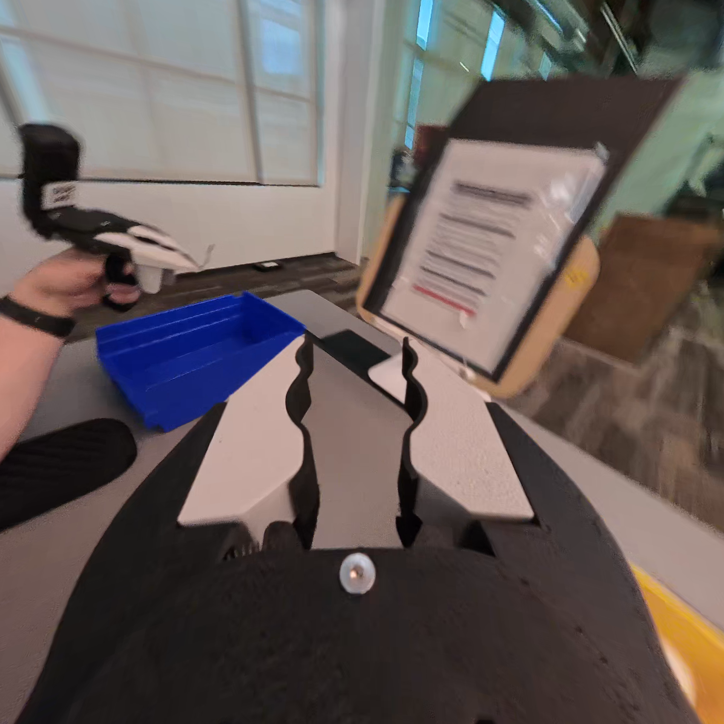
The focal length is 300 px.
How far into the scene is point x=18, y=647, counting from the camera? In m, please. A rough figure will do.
0.27 m
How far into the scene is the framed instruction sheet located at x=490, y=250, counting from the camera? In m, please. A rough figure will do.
0.44 m
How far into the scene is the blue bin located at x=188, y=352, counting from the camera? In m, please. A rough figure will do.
0.64 m
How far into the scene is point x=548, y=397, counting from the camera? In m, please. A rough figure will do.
1.86 m
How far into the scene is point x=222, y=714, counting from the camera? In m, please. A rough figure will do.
0.04 m
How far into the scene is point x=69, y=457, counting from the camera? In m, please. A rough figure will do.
0.40 m
